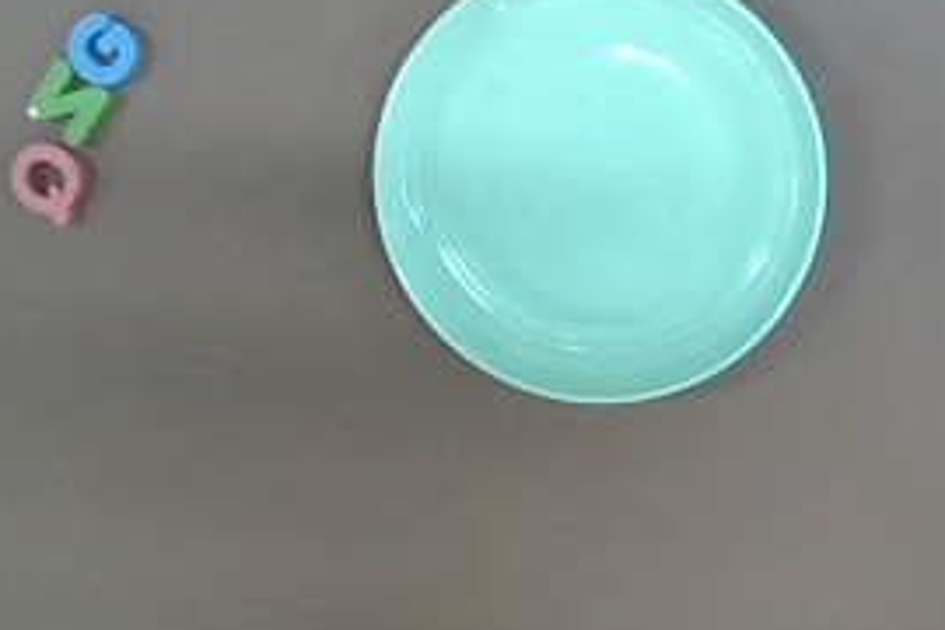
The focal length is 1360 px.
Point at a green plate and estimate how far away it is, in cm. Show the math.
Position in the image: (600, 131)
Edges: (376, 178), (824, 178)
Span in pixels = 824 - 376 = 448 px
True span ≈ 19.9 cm
Depth = focal length * true span / span in pixels = 1360 * 19.9 / 448 = 60.4 cm
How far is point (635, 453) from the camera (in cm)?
64.3
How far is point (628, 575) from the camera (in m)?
0.654
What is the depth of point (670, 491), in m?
0.645
